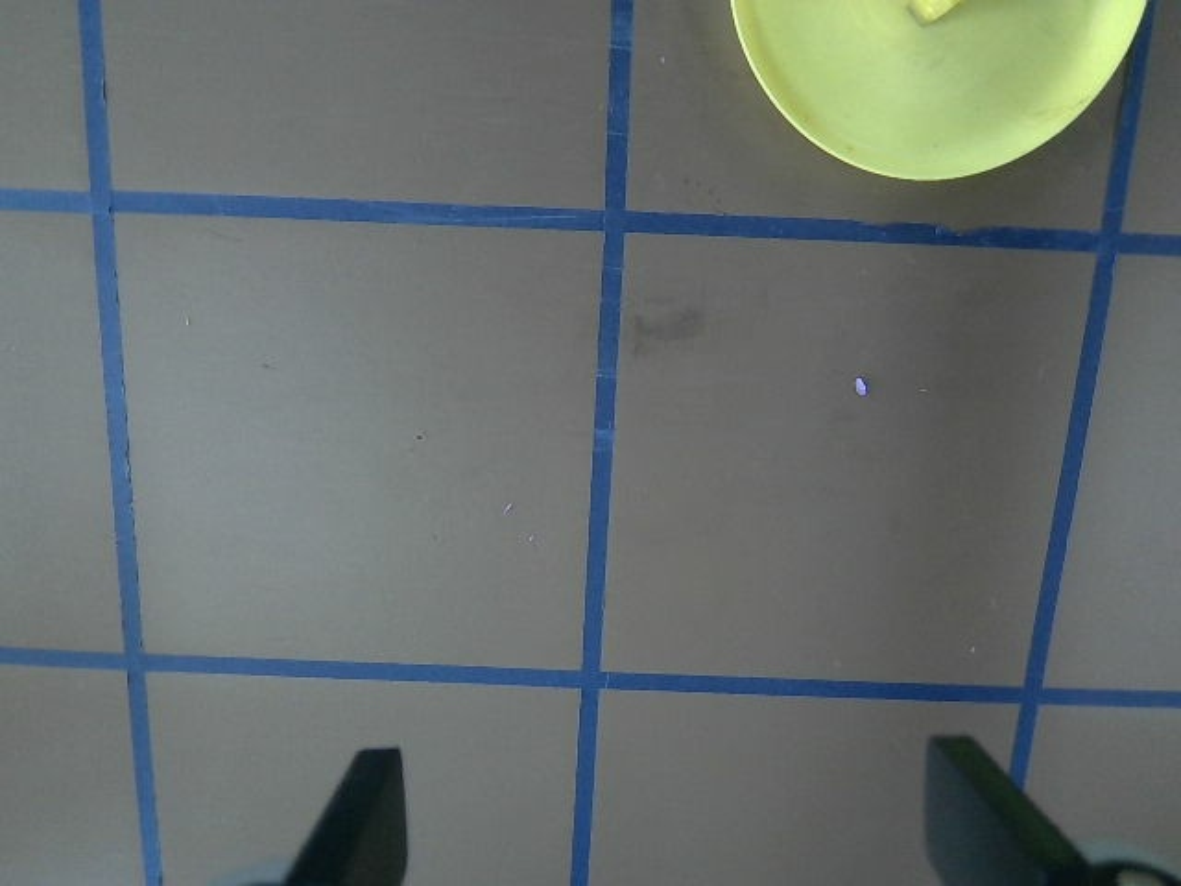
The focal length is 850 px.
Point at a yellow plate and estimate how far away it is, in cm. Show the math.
Location: (940, 93)
Edge pixels: (764, 91), (1100, 91)
Size in the image = 1100 − 764 = 336 px
Physical size ≈ 14.8 cm
Depth = focal length × physical size / size in the image = 850 × 14.8 / 336 = 37.4 cm
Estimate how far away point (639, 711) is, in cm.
46.5
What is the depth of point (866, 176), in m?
0.401
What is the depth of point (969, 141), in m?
0.385
